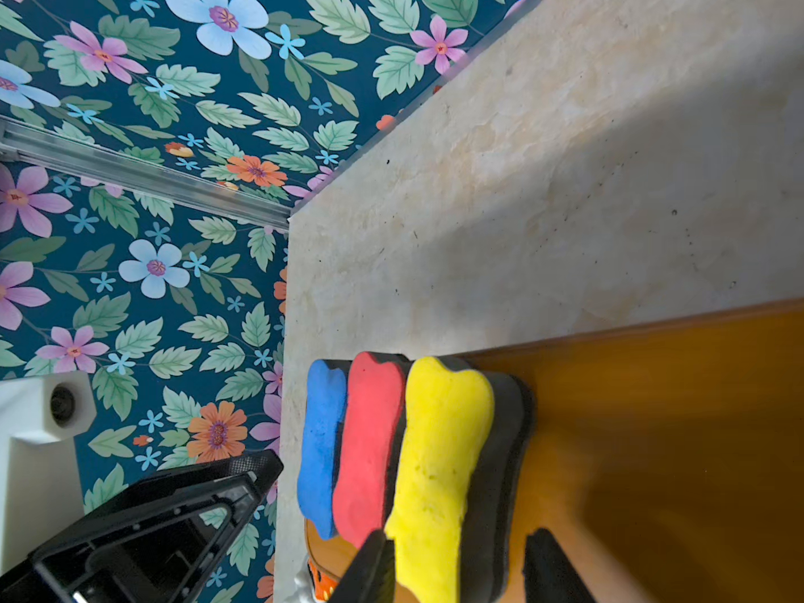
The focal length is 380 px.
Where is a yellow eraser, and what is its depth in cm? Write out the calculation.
Location: (450, 398)
Edges: (417, 598), (455, 371)
Apparent size = √((455 - 417)² + (598 - 371)²) = 230 px
True size ≈ 6.6 cm
Distance = focal length × true size / apparent size = 380 × 6.6 / 230 = 10.9 cm
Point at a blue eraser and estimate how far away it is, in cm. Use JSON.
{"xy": [325, 403], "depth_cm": 17.1}
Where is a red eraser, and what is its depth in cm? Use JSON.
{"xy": [375, 379], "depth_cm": 14.1}
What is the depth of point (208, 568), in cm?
18.3
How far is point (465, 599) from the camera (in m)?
0.107
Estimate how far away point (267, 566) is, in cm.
69.3
